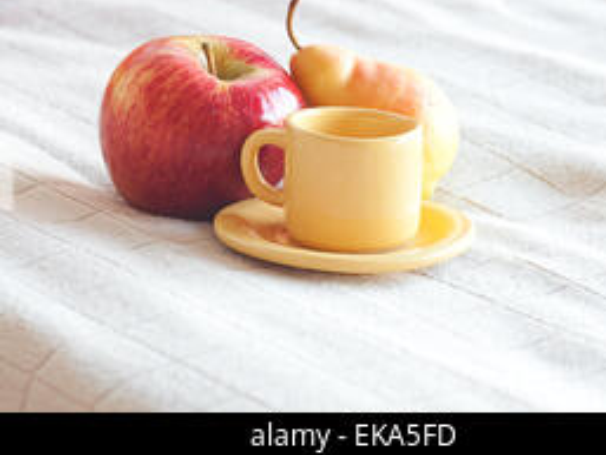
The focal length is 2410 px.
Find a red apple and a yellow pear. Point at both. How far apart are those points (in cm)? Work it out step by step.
Red apple: pixel (192, 123), depth: about 99.6 cm
Yellow pear: pixel (378, 93), depth: about 103.3 cm
Gap in the image plane: about 7.8 cm
Depth gap = 103.3 - 99.6 = 3.7 cm
Total distance = sqrt(gap in the image plane^2 + depth gap^2) = sqrt(7.8^2 + 3.7^2) = 8.6 cm
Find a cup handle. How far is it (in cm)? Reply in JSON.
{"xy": [255, 170], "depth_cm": 99.1}
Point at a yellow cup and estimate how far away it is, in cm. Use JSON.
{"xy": [343, 177], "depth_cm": 96.3}
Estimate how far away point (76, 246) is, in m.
0.981
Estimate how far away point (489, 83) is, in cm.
119.5
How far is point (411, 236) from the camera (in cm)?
98.6
